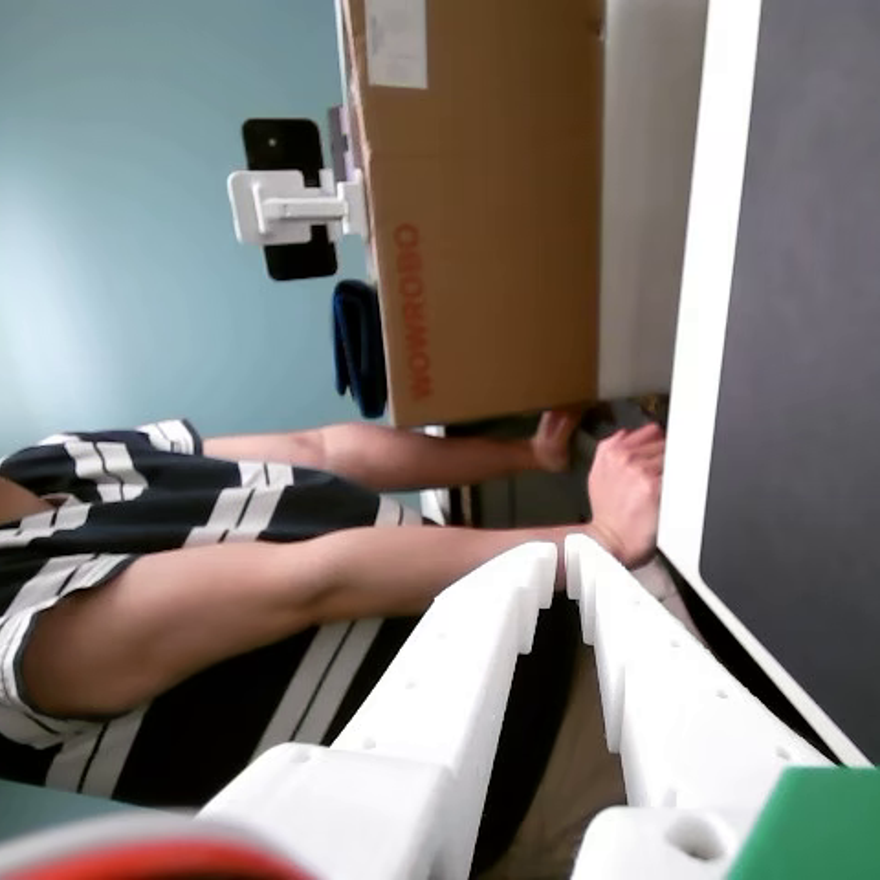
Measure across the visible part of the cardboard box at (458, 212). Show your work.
True size ≈ 26.4 cm
Edges: (371, 212), (598, 212)
Size in pixels = 598 − 371 = 227 px
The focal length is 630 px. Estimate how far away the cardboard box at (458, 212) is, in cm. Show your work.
Depth = focal length × true size ÷ size in pixels = 630 × 26.4 ÷ 227 = 73.3 cm
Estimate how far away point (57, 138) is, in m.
2.195
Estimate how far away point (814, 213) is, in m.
0.326
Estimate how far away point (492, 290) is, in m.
0.766
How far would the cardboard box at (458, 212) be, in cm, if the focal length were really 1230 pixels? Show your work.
Depth = focal length × true size ÷ size in pixels = 1230 × 26.4 ÷ 227 = 143.0 cm
